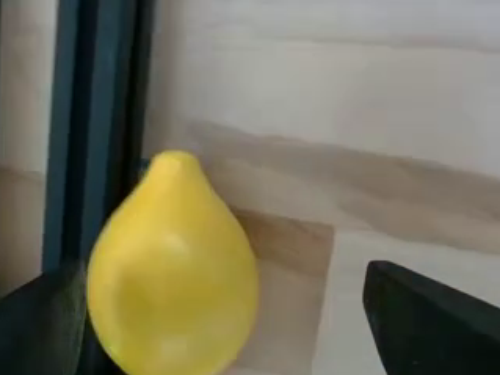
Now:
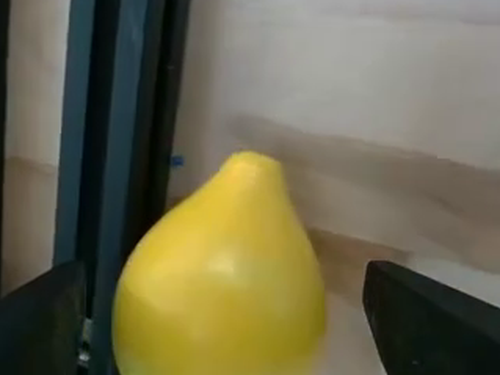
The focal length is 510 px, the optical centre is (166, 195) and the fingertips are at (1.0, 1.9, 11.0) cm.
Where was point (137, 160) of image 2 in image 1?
[112, 165]
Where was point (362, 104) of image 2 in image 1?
[296, 110]
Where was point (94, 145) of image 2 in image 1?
[76, 151]
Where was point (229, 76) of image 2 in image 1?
[187, 89]
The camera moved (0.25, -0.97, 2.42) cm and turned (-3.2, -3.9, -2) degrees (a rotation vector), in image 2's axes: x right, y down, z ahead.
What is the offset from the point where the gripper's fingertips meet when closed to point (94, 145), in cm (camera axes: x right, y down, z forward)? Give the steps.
Match in image 1: (76, 151)
Lens distortion: small
Corrected for the turn = (76, 151) rotated by (3.2, 3.9, 2) degrees = (113, 120)
Shift in y = 120 - 145 = -25 px
Pixels from centre = 120 - 195 = -75 px
Depth = (focal length * move down - pixels from centre * move ahead) / shift = (510 * (-0.97) - (-75) * 2.42) / (-25) = (-494.7 - (-181.5)) / (-25) = -313.2 / (-25) = 12.5 cm
Right of the camera = (x - centre x) * depth / focal length = (94 - 166) * 12.5 / 510 = -1.8 cm
Down from the camera = (y - centre y) * depth / focal length = (145 - 195) * 12.5 / 510 = -1.2 cm
From the fingertips = (right, down, depth) - fingertips = (-1.8, -1.2, 12.5) - (1.0, 1.9, 11.0) = (-2.8, -3.1, 1.5) cm
Between the fingers? no
